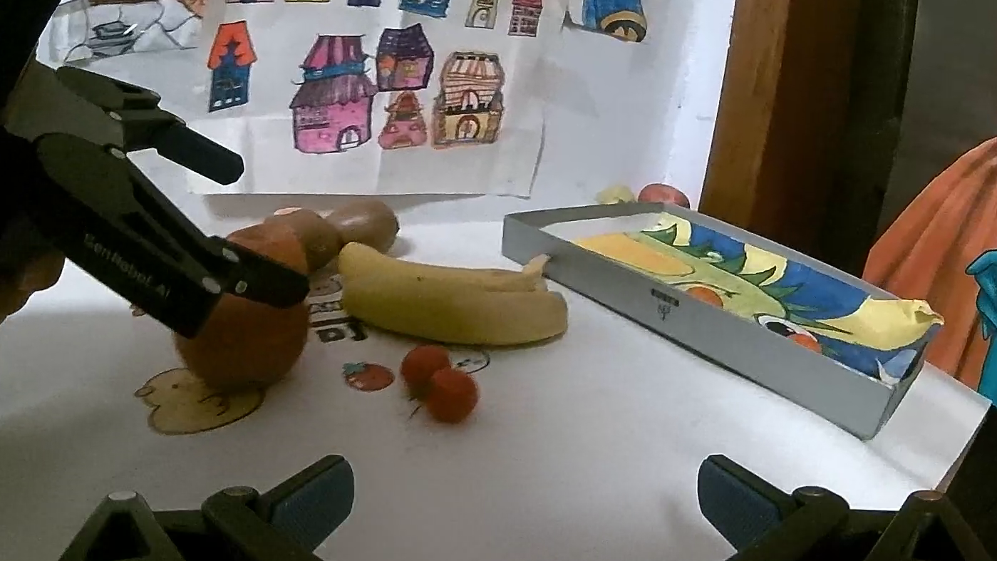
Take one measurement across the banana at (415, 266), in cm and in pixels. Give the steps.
True span ~ 15.5 cm
Opposite edges: (338, 263), (541, 271)
Span in pixels = sqrt((541 - 338)**2 + (271 - 263)**2) = 203 px
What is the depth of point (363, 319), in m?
0.32
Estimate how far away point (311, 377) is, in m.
0.27
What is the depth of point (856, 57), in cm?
60.7
